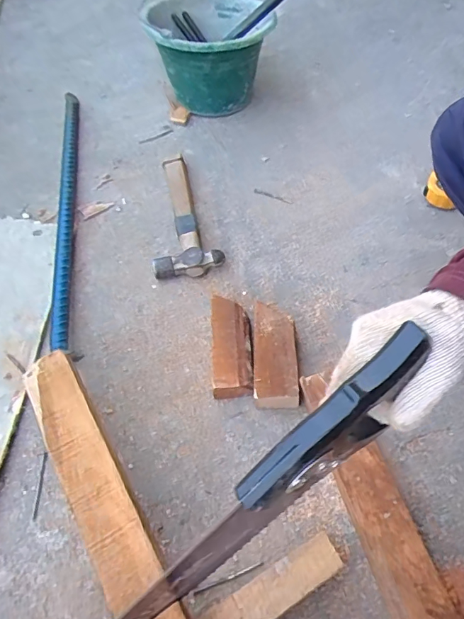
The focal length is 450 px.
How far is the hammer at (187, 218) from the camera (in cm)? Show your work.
Opposite edges: (162, 164), (208, 271)
Actual size parallel to the image plane ≈ 20.4 cm
Size in pixels = sqrt((208 - 162)^2 + (271 - 164)^2) = 116 px
Depth = focal length * actual size / size in pixels = 450 * 20.4 / 116 = 79.1 cm
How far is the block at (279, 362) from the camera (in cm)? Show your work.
Opposite edges: (274, 306), (276, 408)
Actual size parallel to the image plane ≈ 13.8 cm
Size in pixels = sqrt((276 - 274)^2 + (408 - 306)^2) = 102 px
Depth = focal length * actual size / size in pixels = 450 * 13.8 / 102 = 60.9 cm
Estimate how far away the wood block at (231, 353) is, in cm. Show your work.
Opposite edges: (231, 299), (232, 398)
Actual size parallel to the image plane ≈ 13.6 cm
Size in pixels = sqrt((232 - 231)^2 + (398 - 299)^2) = 99 px
Depth = focal length * actual size / size in pixels = 450 * 13.6 / 99 = 61.8 cm
